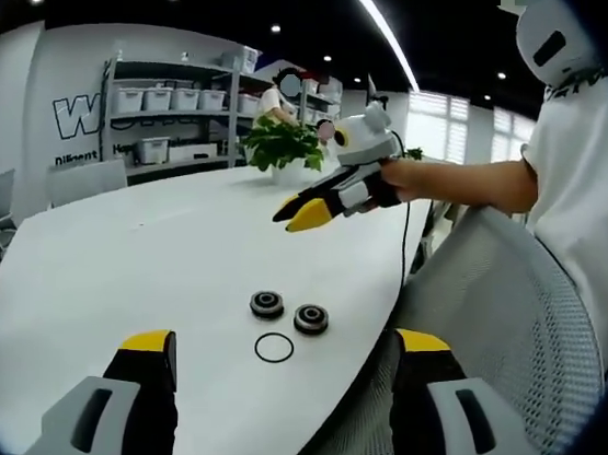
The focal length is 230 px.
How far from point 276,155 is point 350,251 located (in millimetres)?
608

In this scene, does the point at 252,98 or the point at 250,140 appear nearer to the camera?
the point at 250,140

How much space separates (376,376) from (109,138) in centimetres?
231.7

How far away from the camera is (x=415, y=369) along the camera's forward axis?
0.074 meters

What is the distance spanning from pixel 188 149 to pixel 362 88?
192.53 inches

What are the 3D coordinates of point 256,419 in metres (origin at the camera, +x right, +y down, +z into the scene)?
(-0.040, 0.173, 0.151)

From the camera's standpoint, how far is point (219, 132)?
283.6 cm

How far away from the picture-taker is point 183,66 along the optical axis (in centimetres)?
170.6

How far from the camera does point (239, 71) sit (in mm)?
2246

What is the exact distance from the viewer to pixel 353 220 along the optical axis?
0.652 meters

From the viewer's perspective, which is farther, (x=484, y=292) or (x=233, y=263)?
(x=233, y=263)

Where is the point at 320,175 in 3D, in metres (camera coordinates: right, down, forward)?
(0.098, -0.307, 1.341)

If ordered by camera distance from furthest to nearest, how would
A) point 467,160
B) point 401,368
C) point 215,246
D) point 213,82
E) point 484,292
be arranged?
point 467,160 > point 213,82 > point 215,246 > point 484,292 > point 401,368

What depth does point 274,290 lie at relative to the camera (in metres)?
0.337

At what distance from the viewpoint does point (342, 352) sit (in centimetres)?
23.7

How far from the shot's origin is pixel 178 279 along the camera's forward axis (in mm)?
328

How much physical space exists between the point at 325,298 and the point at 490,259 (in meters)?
0.234

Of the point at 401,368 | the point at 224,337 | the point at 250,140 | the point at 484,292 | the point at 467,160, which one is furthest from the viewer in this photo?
the point at 467,160

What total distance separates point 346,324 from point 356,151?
0.730ft

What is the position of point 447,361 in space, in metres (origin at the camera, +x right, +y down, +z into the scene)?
(0.063, 0.058, 0.074)

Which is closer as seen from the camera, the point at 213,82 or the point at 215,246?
the point at 215,246

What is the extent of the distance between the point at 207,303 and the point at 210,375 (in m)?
0.120

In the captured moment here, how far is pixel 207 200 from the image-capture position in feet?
2.412
